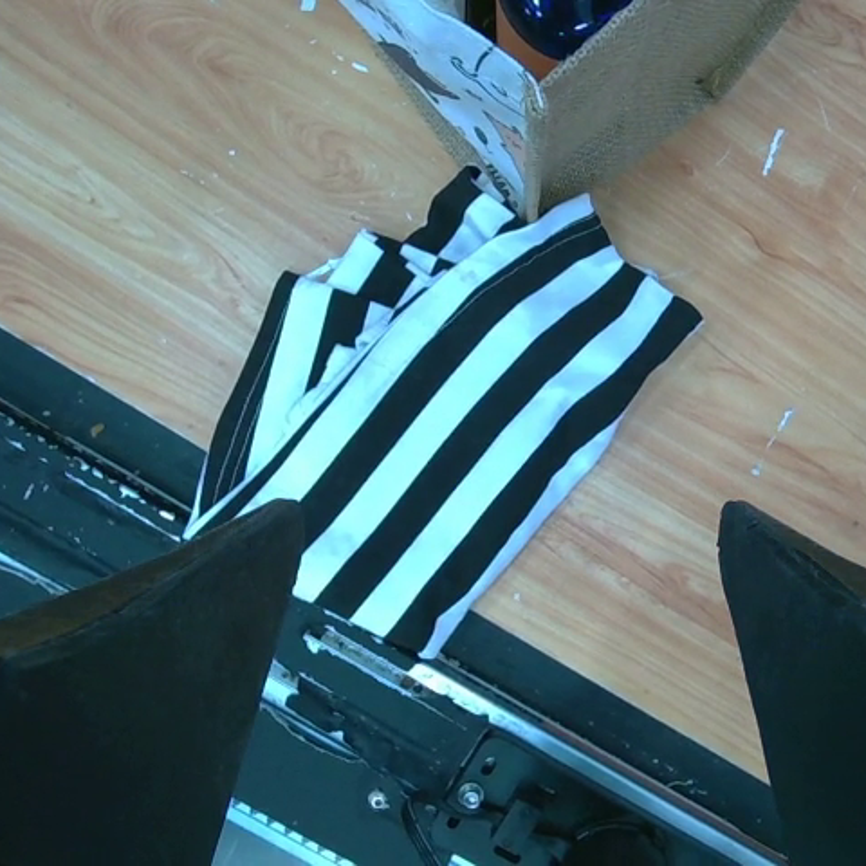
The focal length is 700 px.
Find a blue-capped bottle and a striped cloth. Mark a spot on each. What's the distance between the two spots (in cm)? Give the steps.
Blue-capped bottle: at (540, 31), depth ≈ 23.6 cm
Striped cloth: at (437, 383), depth ≈ 35.1 cm
Offset across the image ≈ 12.3 cm
Depth offset = 35.1 - 23.6 = 11.5 cm
Distance = √(offset across the image² + depth offset²) = √(12.3² + 11.5²) = 16.8 cm
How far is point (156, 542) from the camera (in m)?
0.369
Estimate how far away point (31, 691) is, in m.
0.071
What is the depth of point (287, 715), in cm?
37.6
